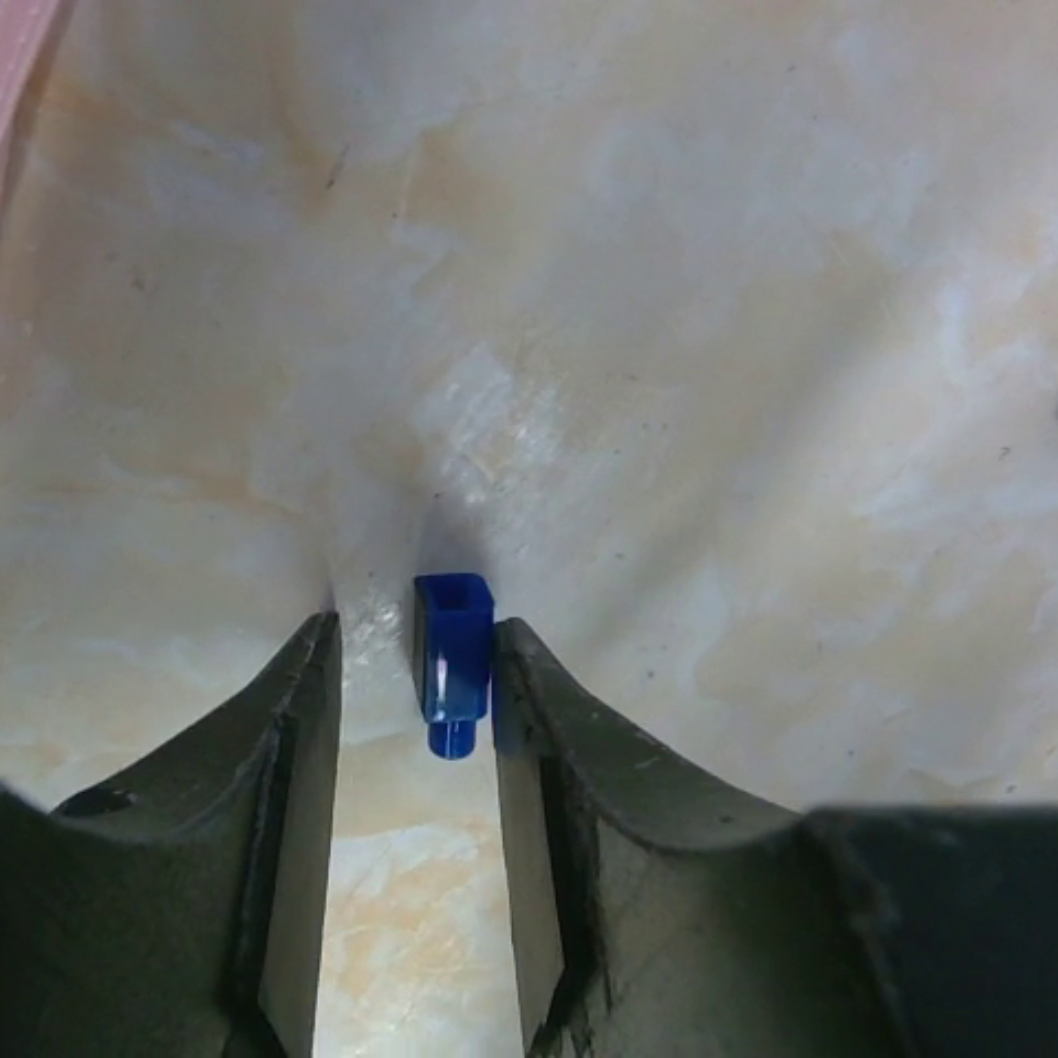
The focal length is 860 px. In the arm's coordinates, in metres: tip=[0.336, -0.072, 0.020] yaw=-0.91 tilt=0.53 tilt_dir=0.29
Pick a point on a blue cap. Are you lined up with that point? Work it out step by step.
Blue cap: at (455, 611)
Going straight down, the gripper lands at: (420, 641)
Offset right in the picture ≈ 0.006 m
Offset up in the picture ≈ 0.007 m
Picture right, in the arm's axes = (cos(yaw), sin(yaw)) = (cos(-0.91), sin(-0.91)) = (0.614, -0.790)
Picture up, in the arm's axes = (-sin(yaw), cos(yaw)) = (0.790, 0.614)
Move = offset right × picture right + offset up × picture up = 0.006 × (0.614, -0.790) + 0.007 × (0.790, 0.614) = (0.009, 0.000) m
Target = tip + move = (0.336, -0.072) + (0.009, 0.000) = (0.345, -0.072) m
Distance to move = √(0.009² + 0.000²) = 0.009 m
Lined up (within 0.02 m)? 0.009 < 0.02, so yes
